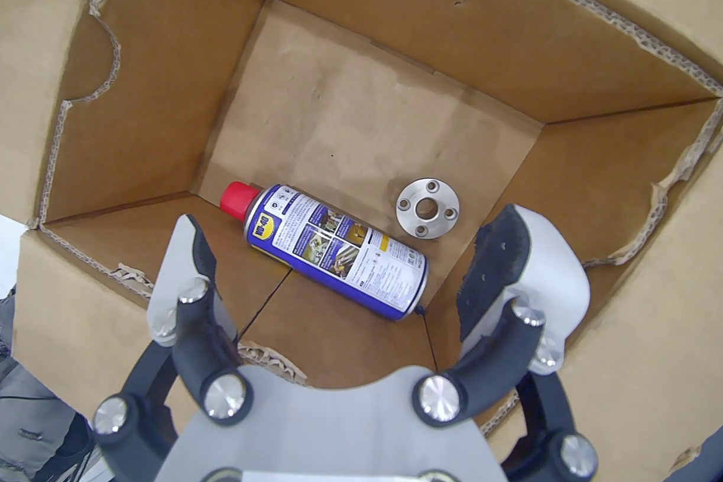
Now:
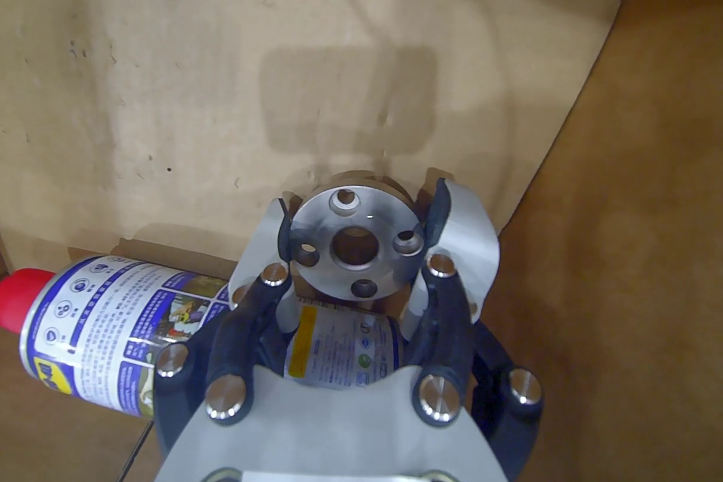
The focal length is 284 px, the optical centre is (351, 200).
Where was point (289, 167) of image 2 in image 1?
[390, 167]
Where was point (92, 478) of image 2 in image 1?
[259, 285]
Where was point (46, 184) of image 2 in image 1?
[260, 146]
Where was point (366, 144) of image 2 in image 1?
[428, 165]
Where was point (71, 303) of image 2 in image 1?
[283, 196]
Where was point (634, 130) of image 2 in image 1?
[535, 175]
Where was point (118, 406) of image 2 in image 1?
[289, 249]
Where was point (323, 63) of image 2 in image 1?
[419, 128]
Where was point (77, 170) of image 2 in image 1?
[284, 144]
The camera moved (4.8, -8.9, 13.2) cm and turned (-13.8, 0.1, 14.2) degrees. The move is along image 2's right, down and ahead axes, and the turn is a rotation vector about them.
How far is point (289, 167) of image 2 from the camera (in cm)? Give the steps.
Match in image 1: (390, 167)
Lens distortion: small
With the camera's turn undone = (390, 167) rotated by (13.8, -0.1, -14.2) degrees = (373, 86)
Disparity in x = 373 - 289 = 84 px
Pixels from centre = 373 - 351 = 22 px
Depth = (focal length * move right - pixels from centre * move ahead) / disparity = (284 * 4.8 - 22 * 13.2) / 84 = (1363.2 - 290.4) / 84 = 1072.8 / 84 = 12.8 cm
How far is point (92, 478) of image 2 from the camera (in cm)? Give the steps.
Match in image 1: (259, 285)
Lens distortion: too large to triangulate
Depth ≈ 10.1 cm
